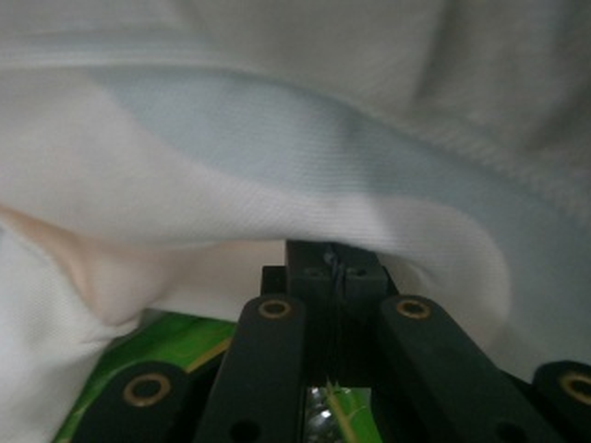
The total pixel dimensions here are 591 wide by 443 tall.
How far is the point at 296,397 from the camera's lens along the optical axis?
0.175 feet

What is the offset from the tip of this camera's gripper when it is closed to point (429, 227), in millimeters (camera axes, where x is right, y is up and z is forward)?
(24, 7, -21)

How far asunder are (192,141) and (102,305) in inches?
1.84

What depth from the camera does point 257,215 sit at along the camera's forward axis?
0.09 metres

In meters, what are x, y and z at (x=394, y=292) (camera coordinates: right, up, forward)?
(0.021, -0.015, 0.084)

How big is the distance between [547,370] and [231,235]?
62 millimetres

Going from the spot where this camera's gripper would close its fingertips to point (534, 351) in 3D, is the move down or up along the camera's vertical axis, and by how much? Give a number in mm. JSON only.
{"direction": "down", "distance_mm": 25}

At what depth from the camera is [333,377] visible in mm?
83

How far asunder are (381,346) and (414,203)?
0.111ft

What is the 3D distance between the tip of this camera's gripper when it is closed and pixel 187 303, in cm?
3.9

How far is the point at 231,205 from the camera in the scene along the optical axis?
0.277 feet

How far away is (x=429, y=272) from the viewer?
0.10 meters

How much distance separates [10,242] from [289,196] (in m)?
0.07

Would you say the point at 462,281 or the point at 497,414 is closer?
the point at 497,414

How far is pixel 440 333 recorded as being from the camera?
0.222ft

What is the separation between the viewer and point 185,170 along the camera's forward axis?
84 mm

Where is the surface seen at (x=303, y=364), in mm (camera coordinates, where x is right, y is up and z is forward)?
(1, -22, 62)

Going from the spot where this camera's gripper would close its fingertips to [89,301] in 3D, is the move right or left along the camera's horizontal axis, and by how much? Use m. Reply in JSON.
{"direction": "left", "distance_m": 0.056}

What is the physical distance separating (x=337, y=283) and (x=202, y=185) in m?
0.04

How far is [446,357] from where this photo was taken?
6.2 cm

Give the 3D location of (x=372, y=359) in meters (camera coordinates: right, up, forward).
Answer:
(0.016, -0.028, 0.082)

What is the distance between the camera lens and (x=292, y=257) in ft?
0.29

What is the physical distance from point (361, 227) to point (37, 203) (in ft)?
0.24

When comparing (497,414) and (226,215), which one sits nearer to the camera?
(497,414)
